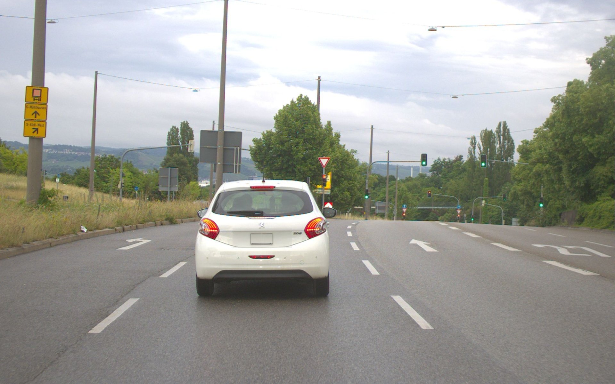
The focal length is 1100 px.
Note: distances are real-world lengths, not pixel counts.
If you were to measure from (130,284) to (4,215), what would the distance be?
372 inches

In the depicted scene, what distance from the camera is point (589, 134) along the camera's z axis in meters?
54.3

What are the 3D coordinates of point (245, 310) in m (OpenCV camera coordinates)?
(-0.69, 1.39, 12.53)

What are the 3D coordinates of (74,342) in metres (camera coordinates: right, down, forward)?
(-2.11, 1.41, 10.02)

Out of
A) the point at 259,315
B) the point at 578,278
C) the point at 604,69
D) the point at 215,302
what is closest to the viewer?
the point at 259,315

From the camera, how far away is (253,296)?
1271 cm

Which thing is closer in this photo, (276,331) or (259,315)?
(276,331)

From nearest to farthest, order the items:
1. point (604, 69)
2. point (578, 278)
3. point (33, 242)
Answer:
point (578, 278), point (33, 242), point (604, 69)

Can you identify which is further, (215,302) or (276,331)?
(215,302)

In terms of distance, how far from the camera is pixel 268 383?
8.11m

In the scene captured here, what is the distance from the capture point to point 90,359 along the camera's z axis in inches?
360

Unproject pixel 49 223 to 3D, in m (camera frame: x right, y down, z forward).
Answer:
(-5.60, 0.78, 24.02)

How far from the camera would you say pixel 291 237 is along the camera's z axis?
12.7m

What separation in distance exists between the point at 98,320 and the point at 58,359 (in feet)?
7.62

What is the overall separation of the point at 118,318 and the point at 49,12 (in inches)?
758

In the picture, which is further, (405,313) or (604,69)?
(604,69)

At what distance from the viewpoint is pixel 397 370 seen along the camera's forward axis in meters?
8.72

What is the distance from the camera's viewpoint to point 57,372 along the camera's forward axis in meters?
8.46

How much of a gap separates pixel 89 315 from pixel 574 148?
45720mm

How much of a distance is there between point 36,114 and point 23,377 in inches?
863

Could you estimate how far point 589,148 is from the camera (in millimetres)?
54222

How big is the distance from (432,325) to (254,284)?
231cm

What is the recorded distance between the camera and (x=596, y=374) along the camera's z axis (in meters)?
8.74
